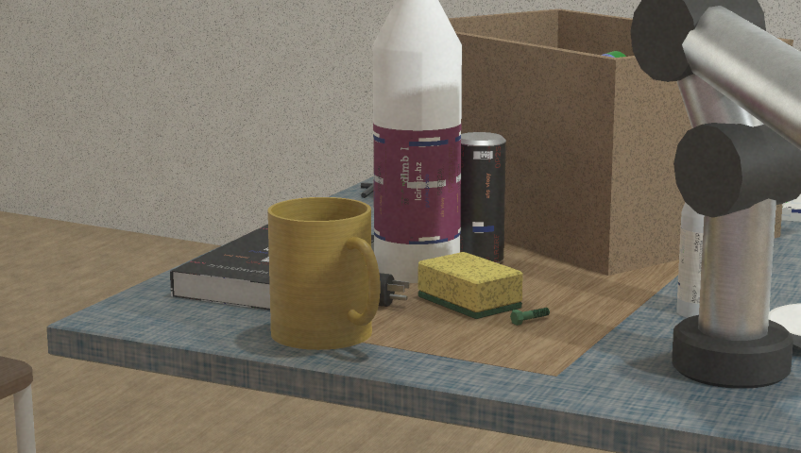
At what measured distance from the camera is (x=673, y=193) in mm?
1513

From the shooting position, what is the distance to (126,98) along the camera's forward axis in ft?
15.59

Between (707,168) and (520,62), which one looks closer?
(707,168)

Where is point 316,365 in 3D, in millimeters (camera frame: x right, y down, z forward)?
(-70, 117, 1230)

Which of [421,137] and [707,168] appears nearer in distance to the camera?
[707,168]

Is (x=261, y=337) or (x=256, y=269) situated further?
(x=256, y=269)

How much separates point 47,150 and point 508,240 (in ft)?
11.88

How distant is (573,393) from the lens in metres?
1.17

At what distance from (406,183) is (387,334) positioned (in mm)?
190

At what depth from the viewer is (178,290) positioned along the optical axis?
1.42 metres

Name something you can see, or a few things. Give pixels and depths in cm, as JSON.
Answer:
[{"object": "mug", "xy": [321, 273], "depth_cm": 124.9}, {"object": "can", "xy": [483, 195], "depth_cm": 148.8}]

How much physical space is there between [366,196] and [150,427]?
157.2 cm

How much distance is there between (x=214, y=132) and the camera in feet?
15.11

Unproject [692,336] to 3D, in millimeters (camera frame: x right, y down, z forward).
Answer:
(239, 90, 1194)

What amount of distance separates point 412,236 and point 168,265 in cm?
311.2

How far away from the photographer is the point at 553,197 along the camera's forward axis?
1534mm

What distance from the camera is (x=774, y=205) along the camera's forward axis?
1.17 meters

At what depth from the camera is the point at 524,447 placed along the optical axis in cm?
311.7
